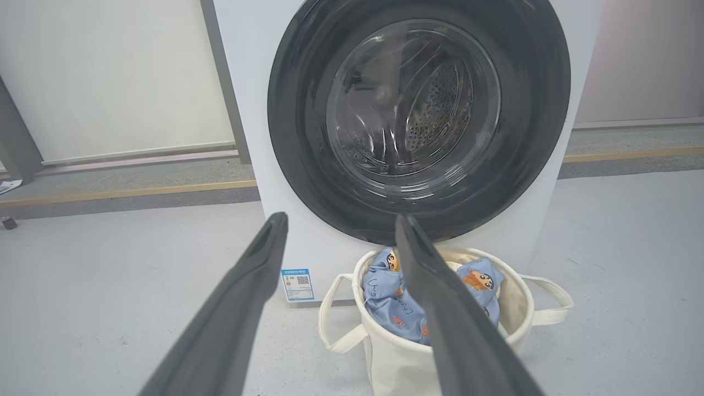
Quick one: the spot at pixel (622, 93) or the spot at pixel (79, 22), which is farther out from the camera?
spot at pixel (622, 93)
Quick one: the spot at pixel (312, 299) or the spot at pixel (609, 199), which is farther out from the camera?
spot at pixel (609, 199)
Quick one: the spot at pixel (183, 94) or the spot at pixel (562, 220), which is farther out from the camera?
spot at pixel (183, 94)
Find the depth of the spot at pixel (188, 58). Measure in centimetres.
118.7
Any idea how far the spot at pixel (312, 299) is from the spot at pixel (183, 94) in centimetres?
118.3
